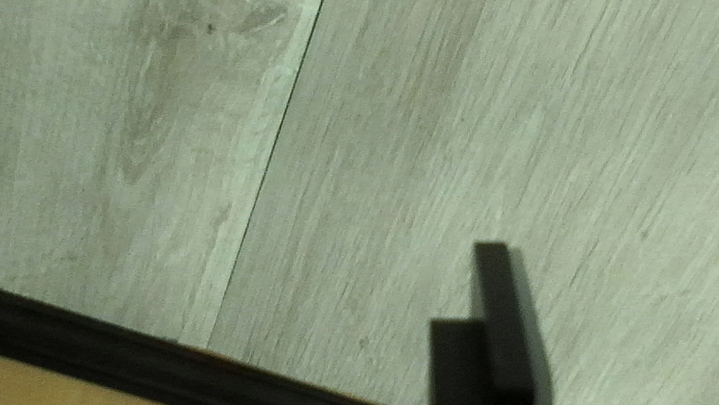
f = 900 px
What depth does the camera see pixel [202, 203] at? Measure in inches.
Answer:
15.0
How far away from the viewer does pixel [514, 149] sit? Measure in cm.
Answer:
36.2
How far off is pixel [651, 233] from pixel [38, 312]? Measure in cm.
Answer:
26.8
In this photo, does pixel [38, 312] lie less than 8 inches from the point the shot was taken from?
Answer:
nope
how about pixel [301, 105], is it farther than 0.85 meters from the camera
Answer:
nope
